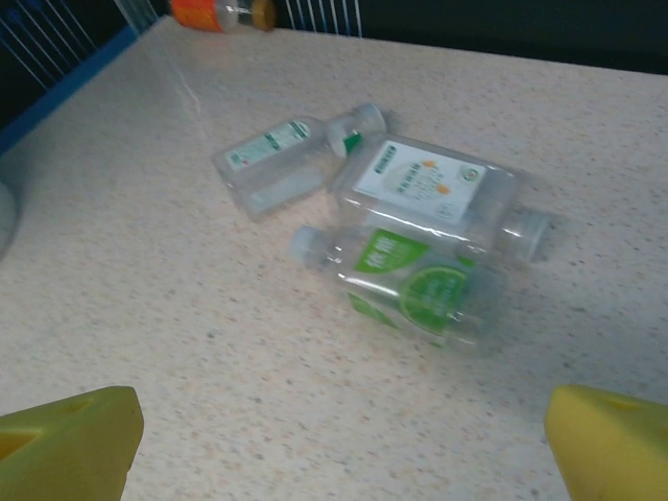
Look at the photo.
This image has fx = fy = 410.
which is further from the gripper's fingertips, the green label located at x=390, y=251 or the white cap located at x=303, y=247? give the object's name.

white cap

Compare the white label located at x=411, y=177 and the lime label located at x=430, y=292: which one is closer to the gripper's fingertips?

lime label

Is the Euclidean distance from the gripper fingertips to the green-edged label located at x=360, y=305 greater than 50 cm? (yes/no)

No

